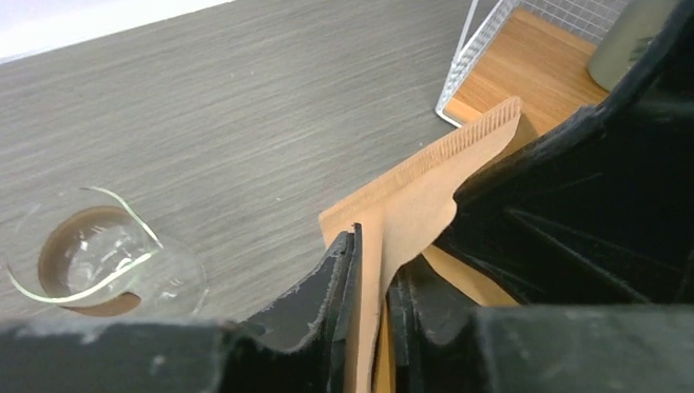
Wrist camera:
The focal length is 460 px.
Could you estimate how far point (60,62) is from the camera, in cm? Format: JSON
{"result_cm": 50.9}
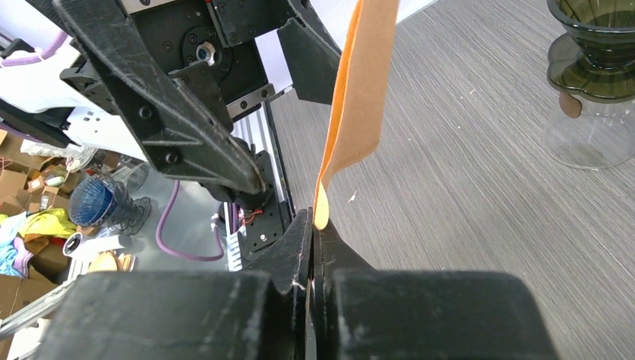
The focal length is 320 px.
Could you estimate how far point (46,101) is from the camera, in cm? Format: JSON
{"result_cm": 38.8}
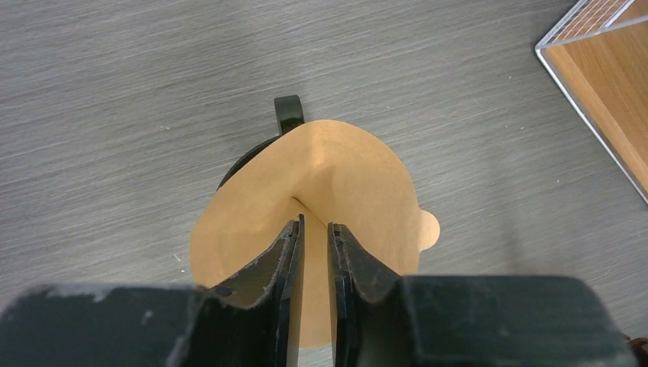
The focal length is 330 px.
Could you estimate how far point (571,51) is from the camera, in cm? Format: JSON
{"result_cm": 38.1}
